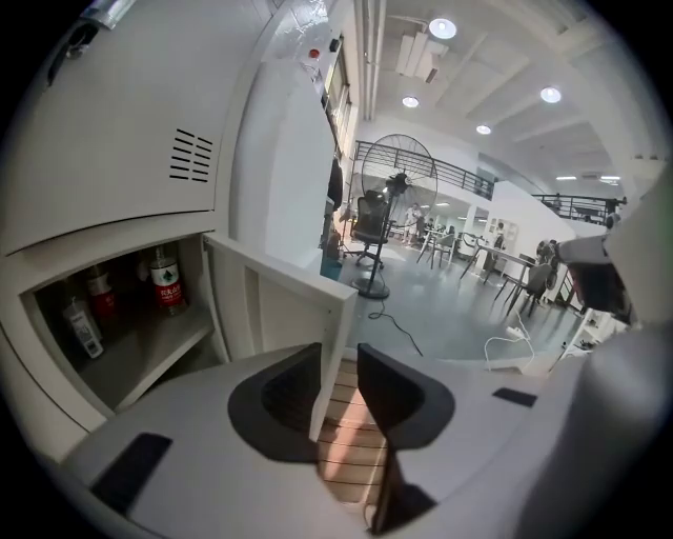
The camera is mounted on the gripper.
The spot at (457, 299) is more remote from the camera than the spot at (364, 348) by 1.59 m.
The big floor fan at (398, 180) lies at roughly 1.19 m from the camera.
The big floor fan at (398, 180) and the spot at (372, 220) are 1.16 m apart.
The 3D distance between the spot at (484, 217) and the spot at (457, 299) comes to 4.30 m.
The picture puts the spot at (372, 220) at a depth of 2.35 m.
